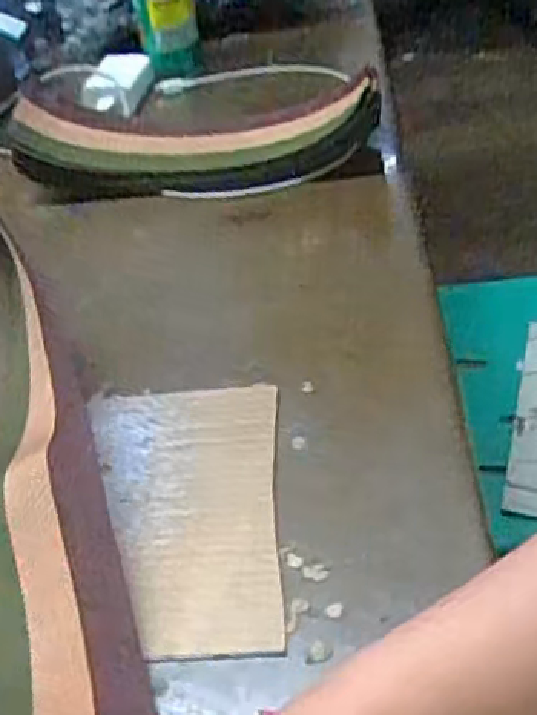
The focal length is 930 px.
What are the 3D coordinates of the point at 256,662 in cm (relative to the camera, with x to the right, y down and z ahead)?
(-0.5, 13.4, 40.1)

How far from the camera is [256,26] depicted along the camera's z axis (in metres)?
0.893

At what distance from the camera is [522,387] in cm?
94.5

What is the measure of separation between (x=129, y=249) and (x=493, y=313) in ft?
1.542

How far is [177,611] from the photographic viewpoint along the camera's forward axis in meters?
0.428

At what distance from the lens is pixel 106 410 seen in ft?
1.710

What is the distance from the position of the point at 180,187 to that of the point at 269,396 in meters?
0.230

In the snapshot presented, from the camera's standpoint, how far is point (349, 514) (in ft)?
1.542

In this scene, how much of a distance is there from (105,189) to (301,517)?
0.341m

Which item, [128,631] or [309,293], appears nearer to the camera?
[128,631]

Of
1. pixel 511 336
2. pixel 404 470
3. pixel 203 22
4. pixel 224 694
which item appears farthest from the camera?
pixel 511 336

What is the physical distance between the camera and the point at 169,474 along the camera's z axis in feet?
1.607

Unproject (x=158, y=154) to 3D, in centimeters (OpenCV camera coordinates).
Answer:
(-8.1, -14.8, 69.4)

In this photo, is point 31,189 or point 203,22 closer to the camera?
point 31,189

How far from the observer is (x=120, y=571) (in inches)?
17.38

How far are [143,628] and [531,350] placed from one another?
66.3cm

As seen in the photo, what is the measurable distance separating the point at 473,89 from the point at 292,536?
1.546m

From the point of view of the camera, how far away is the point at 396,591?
42.6 cm

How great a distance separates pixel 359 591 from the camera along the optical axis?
0.427m

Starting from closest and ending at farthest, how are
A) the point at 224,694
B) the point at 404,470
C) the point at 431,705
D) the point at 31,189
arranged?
the point at 431,705 → the point at 224,694 → the point at 404,470 → the point at 31,189

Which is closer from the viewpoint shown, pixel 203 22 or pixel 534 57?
pixel 203 22

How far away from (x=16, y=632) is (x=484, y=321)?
68.1 cm

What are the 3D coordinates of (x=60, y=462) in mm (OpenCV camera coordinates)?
(-107, 54, 472)
